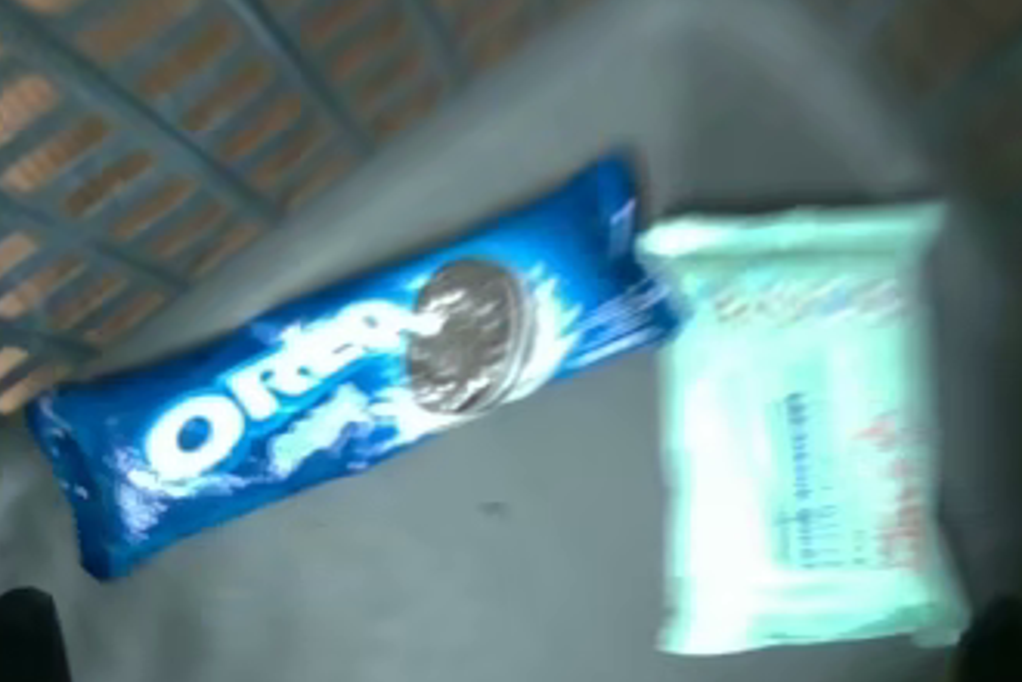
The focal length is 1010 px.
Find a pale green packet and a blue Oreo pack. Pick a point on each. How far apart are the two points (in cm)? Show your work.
Pale green packet: pixel (812, 559), depth ≈ 28.7 cm
Blue Oreo pack: pixel (199, 435), depth ≈ 30.7 cm
Gap across the image ≈ 18.4 cm
Depth gap = 30.7 - 28.7 = 2.0 cm
Distance = sqrt(gap across the image^2 + depth gap^2) = sqrt(18.4^2 + 2.0^2) = 18.5 cm
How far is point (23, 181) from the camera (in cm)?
22.1
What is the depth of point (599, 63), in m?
0.338
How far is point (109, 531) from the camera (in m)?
0.311
